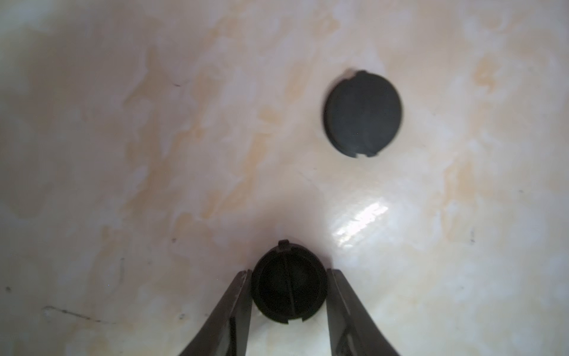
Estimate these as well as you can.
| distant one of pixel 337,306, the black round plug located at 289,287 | The black round plug located at 289,287 |
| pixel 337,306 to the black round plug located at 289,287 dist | 1.1 inches |
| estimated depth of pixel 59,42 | 3.5 inches |
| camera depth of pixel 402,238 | 3.9 inches |
